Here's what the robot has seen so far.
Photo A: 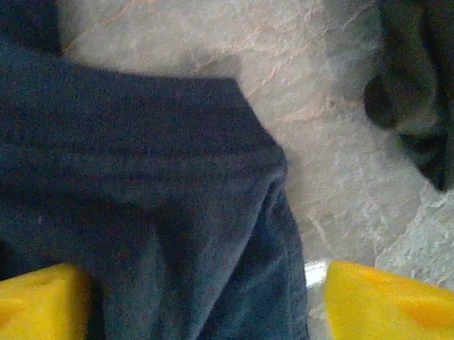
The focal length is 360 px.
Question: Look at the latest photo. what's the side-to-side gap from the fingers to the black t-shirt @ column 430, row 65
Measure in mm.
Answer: 60 right

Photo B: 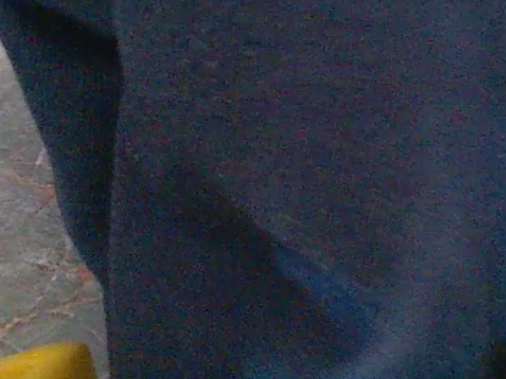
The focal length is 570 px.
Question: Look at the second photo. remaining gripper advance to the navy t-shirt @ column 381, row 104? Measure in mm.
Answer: 20

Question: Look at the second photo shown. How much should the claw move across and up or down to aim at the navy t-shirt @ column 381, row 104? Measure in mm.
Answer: 13 right, 39 up

